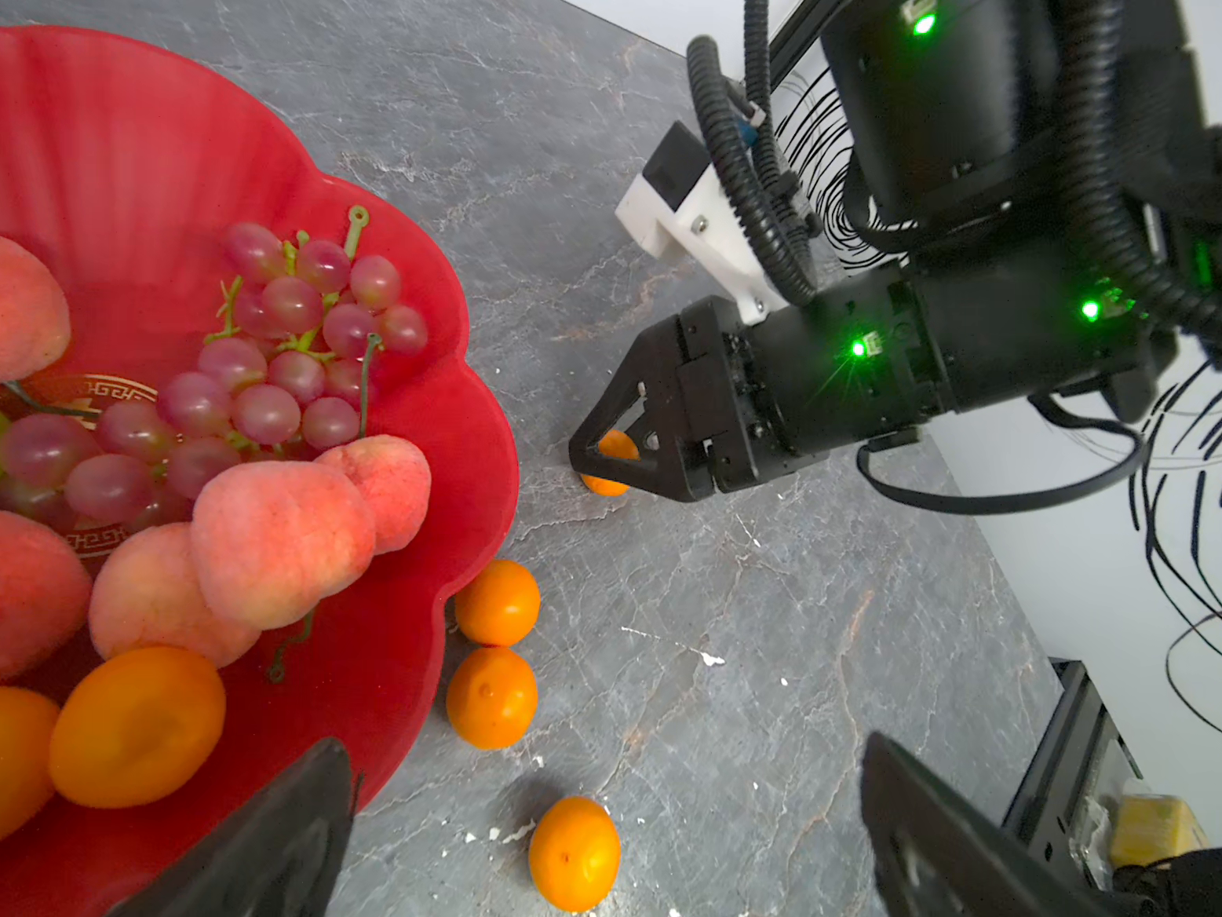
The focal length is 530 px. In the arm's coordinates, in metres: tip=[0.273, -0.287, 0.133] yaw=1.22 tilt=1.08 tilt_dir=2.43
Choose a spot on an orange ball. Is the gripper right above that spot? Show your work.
Orange ball: at (495, 604)
Where the gripper would land: (405, 769)
Gap right in the picture ≈ 0.017 m
Gap up in the picture ≈ 0.051 m
Picture right, in the arm's axes = (cos(yaw), sin(yaw)) = (cos(1.22), sin(1.22)) = (0.344, 0.939)
Picture up, in the arm's axes = (-sin(yaw), cos(yaw)) = (-0.939, 0.344)
Move = gap right * picture right + gap up * picture up = 0.017 * (0.344, 0.939) + 0.051 * (-0.939, 0.344) = (-0.042, 0.034) m
Target = tip + move = (0.273, -0.287) + (-0.042, 0.034) = (0.231, -0.253) m
Length of the move = sqrt((-0.042)^2 + 0.034^2) = 0.054 m
Lined up (within 0.02 m)? 0.054 >= 0.02, so no
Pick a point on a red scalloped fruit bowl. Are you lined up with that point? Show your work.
Red scalloped fruit bowl: at (66, 140)
Where the gripper would land: (405, 769)
Gap right in the picture ≈ -0.150 m
Gap up in the picture ≈ 0.174 m
Picture right, in the arm's axes = (cos(yaw), sin(yaw)) = (cos(1.22), sin(1.22)) = (0.344, 0.939)
Picture up, in the arm's axes = (-sin(yaw), cos(yaw)) = (-0.939, 0.344)
Move = gap right * picture right + gap up * picture up = -0.150 * (0.344, 0.939) + 0.174 * (-0.939, 0.344) = (-0.215, -0.081) m
Target = tip + move = (0.273, -0.287) + (-0.215, -0.081) = (0.058, -0.368) m
Length of the move = sqrt((-0.215)^2 + (-0.081)^2) = 0.230 m
Lined up (within 0.02 m)? 0.230 >= 0.02, so no
